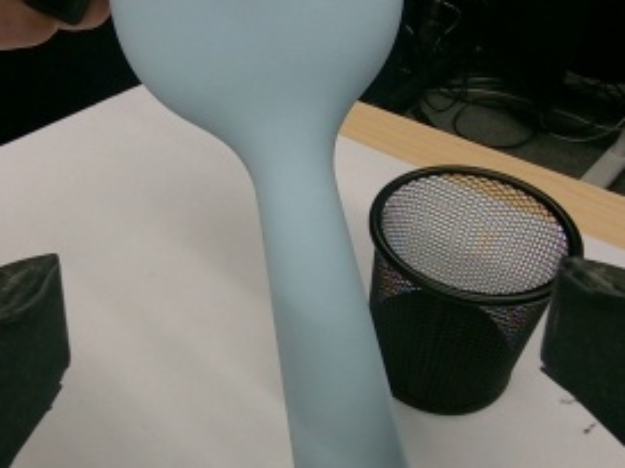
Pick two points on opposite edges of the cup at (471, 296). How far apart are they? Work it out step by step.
Real span ~ 7.9 cm
Edges: (372, 241), (532, 330)
Span in pixels = sqrt((532 - 372)**2 + (330 - 241)**2) = 183 px
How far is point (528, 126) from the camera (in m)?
1.652
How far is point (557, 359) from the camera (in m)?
0.083
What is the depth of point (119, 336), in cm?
30.8
